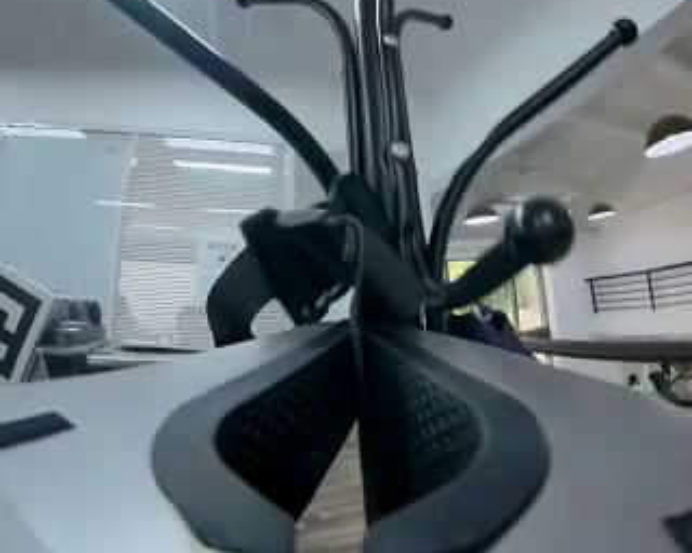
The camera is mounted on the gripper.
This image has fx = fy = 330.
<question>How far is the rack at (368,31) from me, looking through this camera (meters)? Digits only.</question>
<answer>0.20</answer>
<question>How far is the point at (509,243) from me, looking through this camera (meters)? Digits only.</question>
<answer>0.10</answer>
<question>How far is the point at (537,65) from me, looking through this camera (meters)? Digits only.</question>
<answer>1.28</answer>
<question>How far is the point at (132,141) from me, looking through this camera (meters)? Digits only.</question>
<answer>1.94</answer>
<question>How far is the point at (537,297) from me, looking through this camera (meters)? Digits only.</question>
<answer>6.87</answer>
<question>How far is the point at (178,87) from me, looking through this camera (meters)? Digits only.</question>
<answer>2.01</answer>
